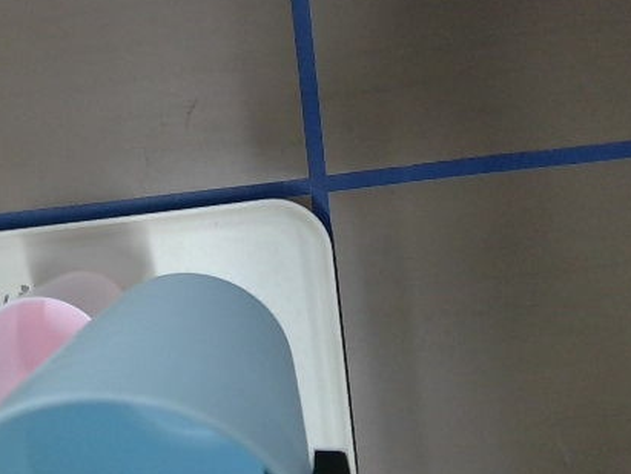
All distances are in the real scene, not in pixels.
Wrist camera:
Prompt: Give me the direct distance from the spot at pixel <168, 453> to the spot at pixel <604, 330>.
Response: 0.338 m

Prompt: please estimate depth for the spot at pixel <105, 200>
Response: 0.419 m

Prompt: In this image, is the spot at pixel <235, 327> over 0.07 m away from the camera?
Response: Yes

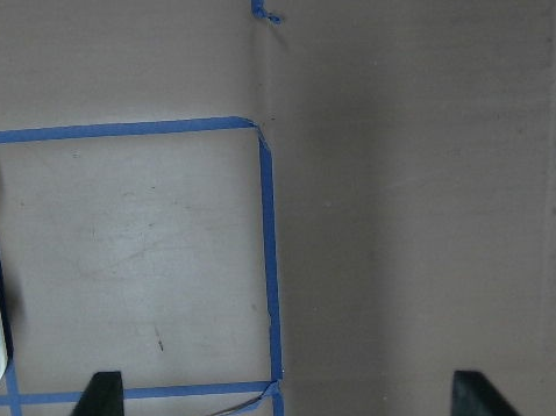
Prompt: Give me the direct distance from the spot at pixel <486, 234> to the spot at pixel <412, 43>.
Response: 0.174 m

Prompt: please estimate depth for the spot at pixel <486, 234>
Response: 0.474 m

Prompt: In this image, is the spot at pixel <207, 404> over 0.6 m away from the camera?
Response: No

